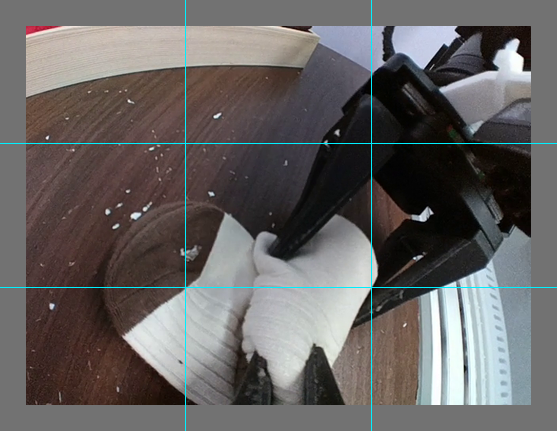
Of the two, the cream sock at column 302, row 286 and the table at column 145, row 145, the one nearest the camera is the cream sock.
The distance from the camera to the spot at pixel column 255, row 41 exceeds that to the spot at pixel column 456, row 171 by 0.137 meters.
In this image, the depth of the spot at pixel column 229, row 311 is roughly 0.105 meters.
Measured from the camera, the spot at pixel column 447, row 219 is 0.111 meters away.
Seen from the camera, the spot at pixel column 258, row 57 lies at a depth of 0.246 meters.
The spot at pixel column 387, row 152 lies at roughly 0.089 meters from the camera.
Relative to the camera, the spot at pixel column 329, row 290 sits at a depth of 0.097 meters.
